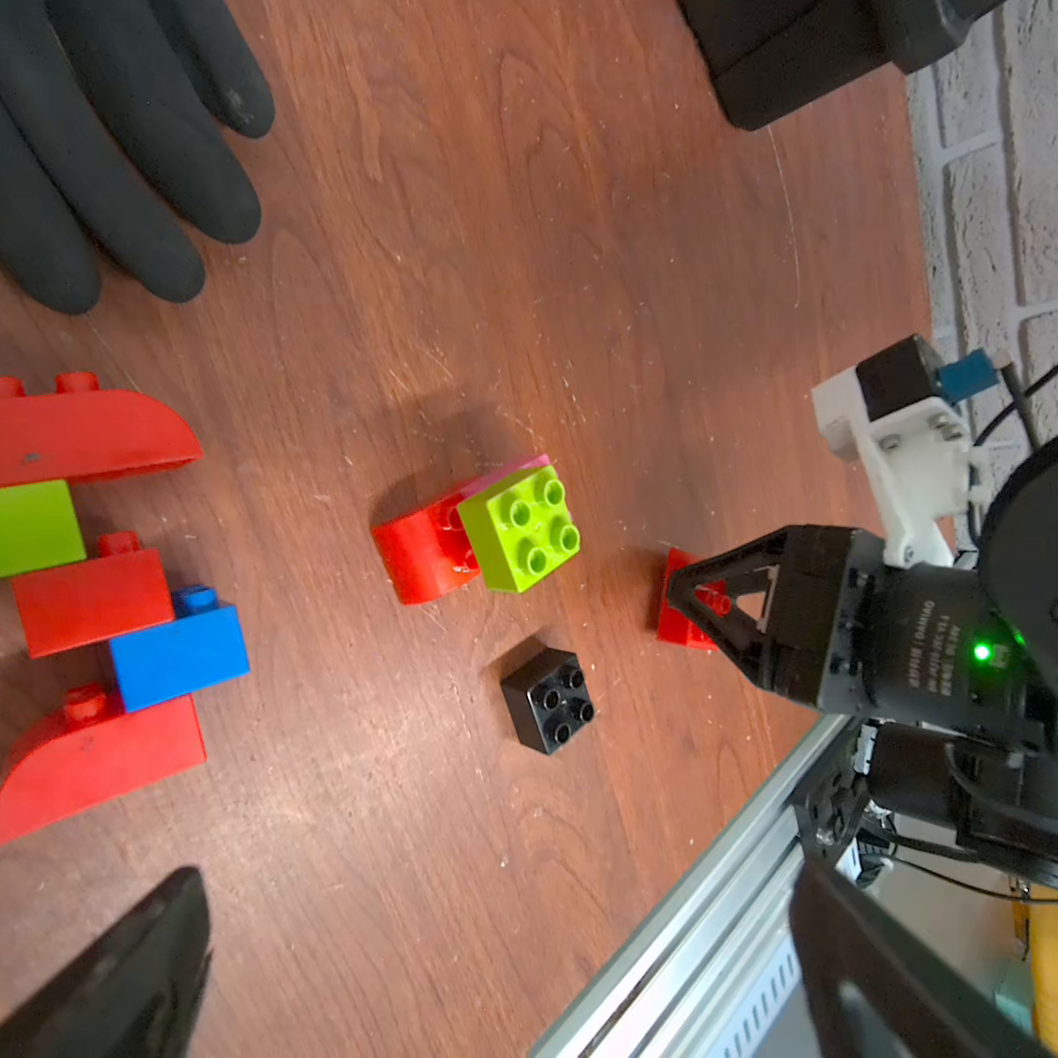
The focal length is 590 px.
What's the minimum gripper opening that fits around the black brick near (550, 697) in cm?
3.6 cm
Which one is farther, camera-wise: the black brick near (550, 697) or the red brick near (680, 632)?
The red brick
